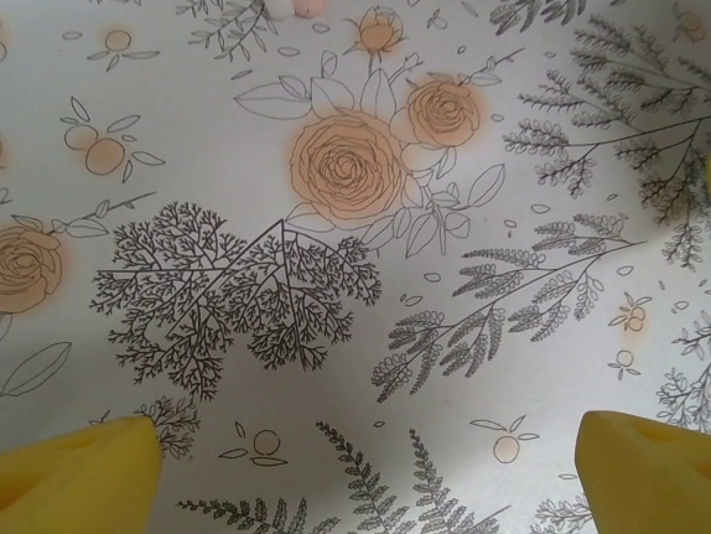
How far away does point (52, 316) sit from the point where this was shot (centimetres)? Digits only.
14.1
Work out how far point (400, 460) is from the camera's viewpoint. Answer in centimetres. Digits only.
14.5
Estimate depth: point (83, 533). Answer in centimetres. Digits only.
6.9
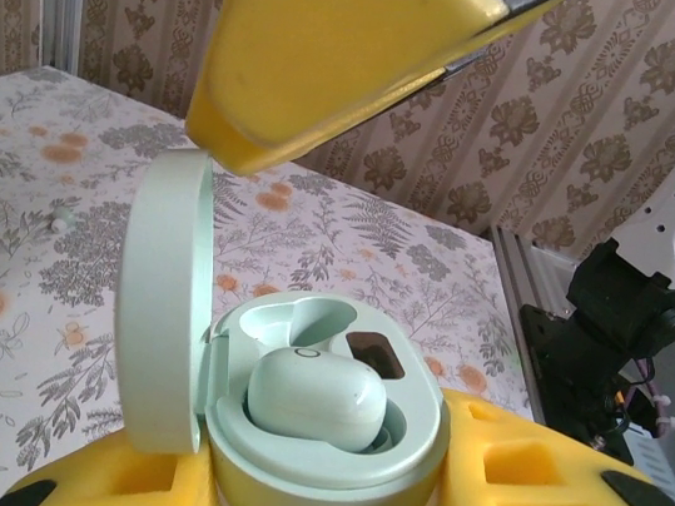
How far away does the hinged lid at pixel (163, 304) sit from the point where this was shot (centimetres)? Digits only.
5.4
Work out how far the mint-green oval plastic charging case at pixel (288, 492) is from the camera's viewpoint. Answer in centimetres. Digits only.
5.9
Estimate depth: point (333, 148). Answer in centimetres. Digits only.
75.2
